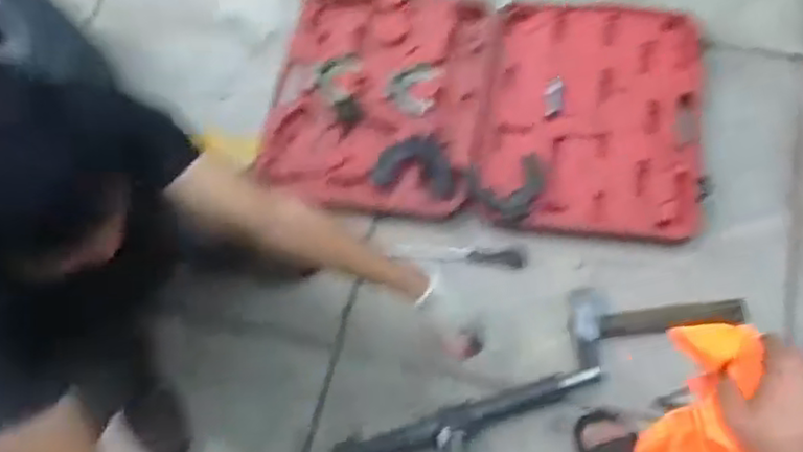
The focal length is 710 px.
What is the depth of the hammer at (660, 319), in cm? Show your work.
Edges: (573, 340), (744, 301)
Real size across the view ≈ 32.1 cm
Size in pixels = √((744 − 573)² + (340 − 301)²) = 175 px
Depth = focal length × real size ÷ size in pixels = 710 × 32.1 ÷ 175 = 130.2 cm
